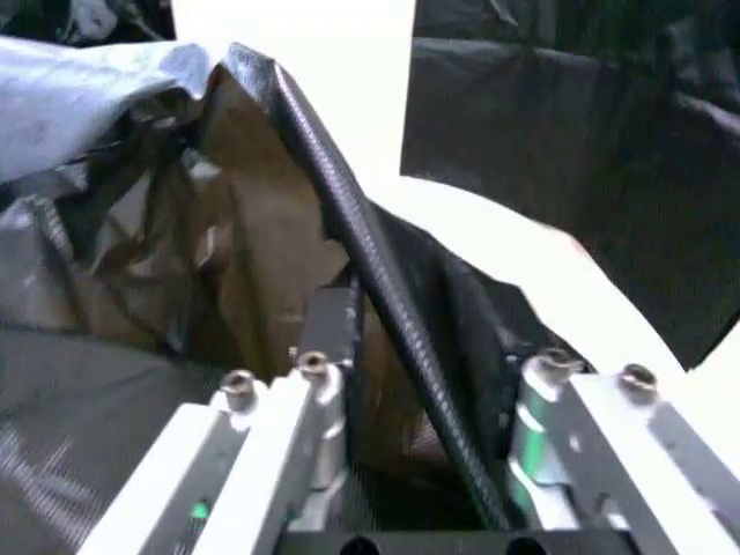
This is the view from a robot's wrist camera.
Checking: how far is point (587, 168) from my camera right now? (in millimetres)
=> 312
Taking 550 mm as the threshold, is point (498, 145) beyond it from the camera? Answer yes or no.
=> No.
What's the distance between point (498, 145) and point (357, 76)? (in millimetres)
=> 184
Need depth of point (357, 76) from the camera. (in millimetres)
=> 434
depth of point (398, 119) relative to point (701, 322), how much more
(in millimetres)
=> 170
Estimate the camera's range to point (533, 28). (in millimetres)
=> 284
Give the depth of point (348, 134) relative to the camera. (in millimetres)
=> 472
